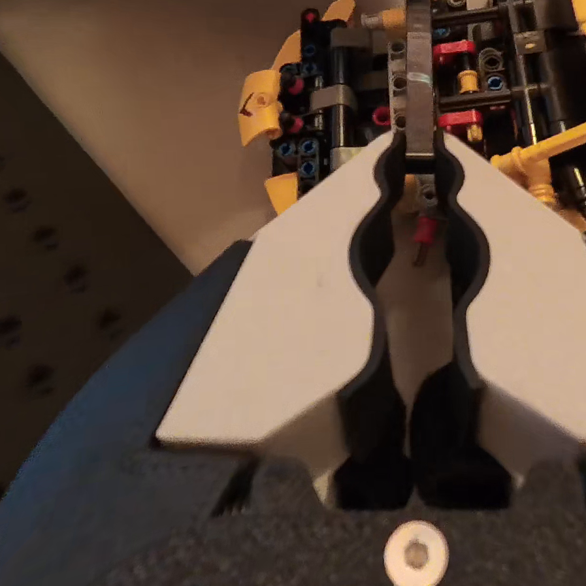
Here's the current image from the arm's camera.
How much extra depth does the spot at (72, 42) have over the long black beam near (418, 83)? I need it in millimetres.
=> About 123 mm.
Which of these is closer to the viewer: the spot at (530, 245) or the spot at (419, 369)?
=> The spot at (530, 245).
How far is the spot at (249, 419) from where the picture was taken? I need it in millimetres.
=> About 73 mm.
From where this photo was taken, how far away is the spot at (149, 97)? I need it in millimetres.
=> About 236 mm.
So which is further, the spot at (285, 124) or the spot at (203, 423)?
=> The spot at (285, 124).
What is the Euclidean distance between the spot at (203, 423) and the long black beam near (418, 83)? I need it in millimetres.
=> About 103 mm.
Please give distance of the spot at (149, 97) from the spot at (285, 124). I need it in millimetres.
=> About 87 mm.
